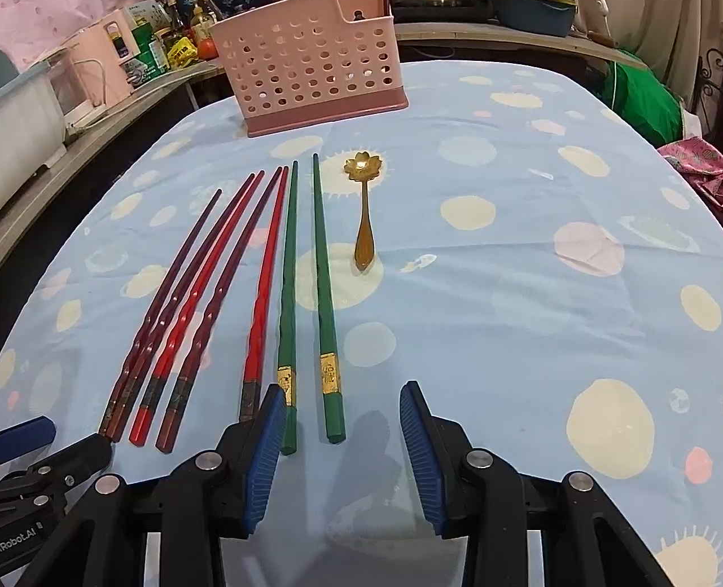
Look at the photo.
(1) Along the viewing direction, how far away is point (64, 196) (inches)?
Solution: 20.2 inches
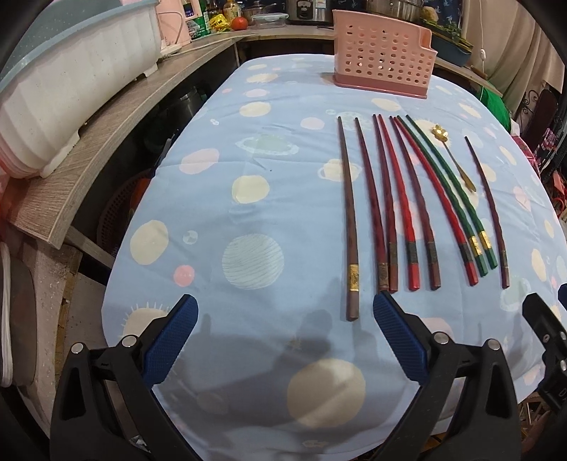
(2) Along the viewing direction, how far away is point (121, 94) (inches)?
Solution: 10.5 inches
